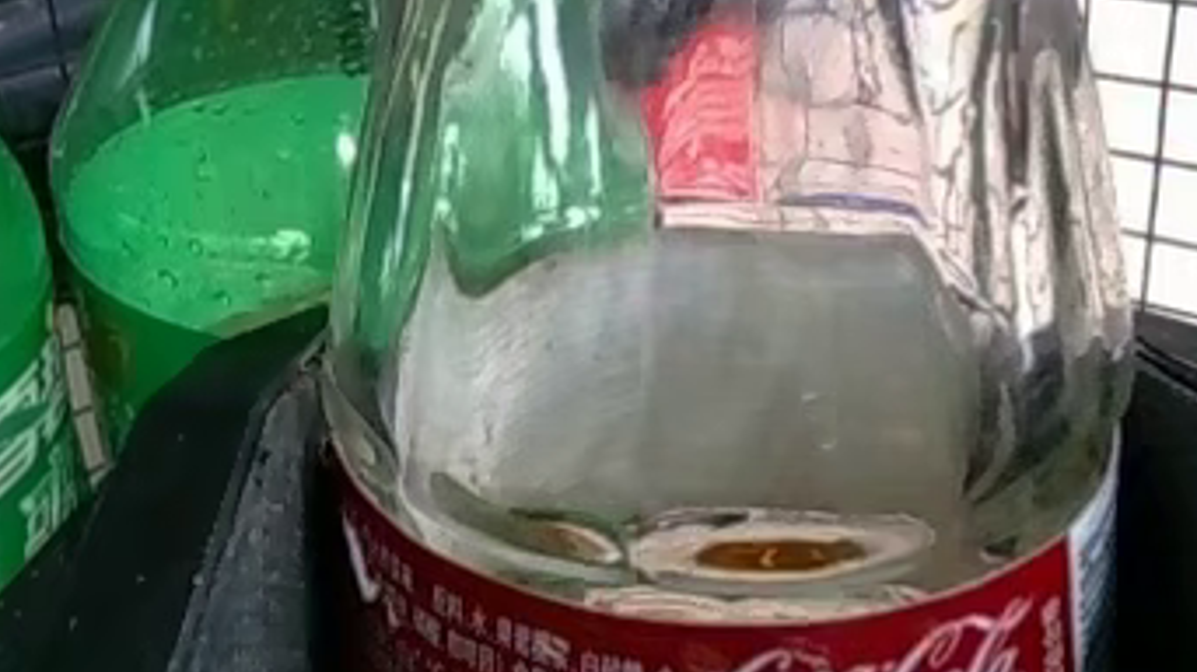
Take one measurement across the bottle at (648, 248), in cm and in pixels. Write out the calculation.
True span ≈ 4.3 cm
Edge pixels: (344, 248), (1118, 248)
Apparent span = 1118 - 344 = 774 px
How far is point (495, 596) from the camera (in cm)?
6.9
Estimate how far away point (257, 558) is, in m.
0.073
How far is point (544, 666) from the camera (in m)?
0.068
